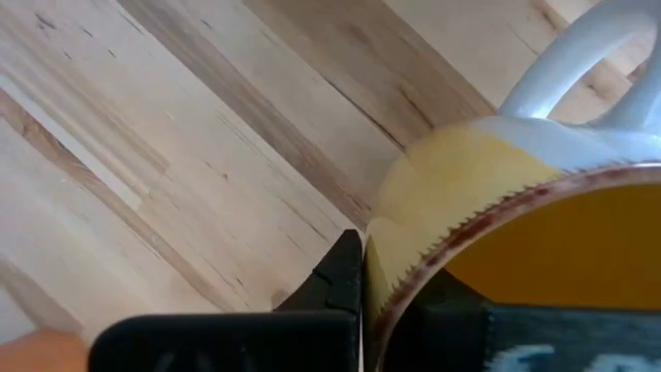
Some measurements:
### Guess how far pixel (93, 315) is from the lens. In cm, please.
21.9 cm

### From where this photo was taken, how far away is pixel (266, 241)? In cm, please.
18.7 cm

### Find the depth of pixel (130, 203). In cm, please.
19.7 cm

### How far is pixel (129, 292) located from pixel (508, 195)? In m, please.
0.231 m

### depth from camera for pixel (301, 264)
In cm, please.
18.6 cm

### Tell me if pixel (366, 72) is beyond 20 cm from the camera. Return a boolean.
false

